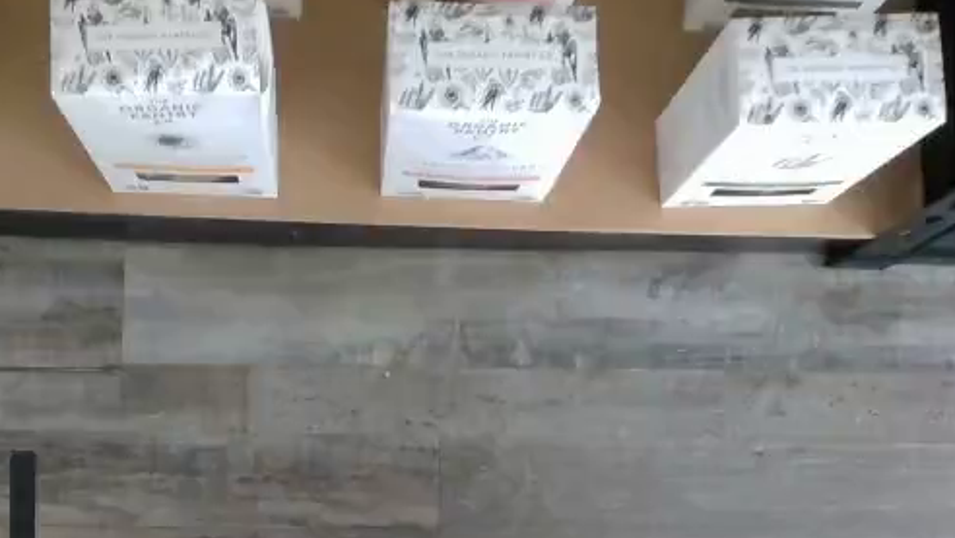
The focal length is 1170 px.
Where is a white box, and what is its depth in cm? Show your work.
Position in the image: (160, 78)
Edges: (53, 93), (274, 93)
Size in pixels = 274 - 53 = 221 px
True size ~ 12.5 cm
Distance = focal length * true size / size in pixels = 1170 * 12.5 / 221 = 66.2 cm
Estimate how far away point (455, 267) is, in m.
0.919
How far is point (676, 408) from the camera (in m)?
0.907
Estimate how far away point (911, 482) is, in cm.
90.4
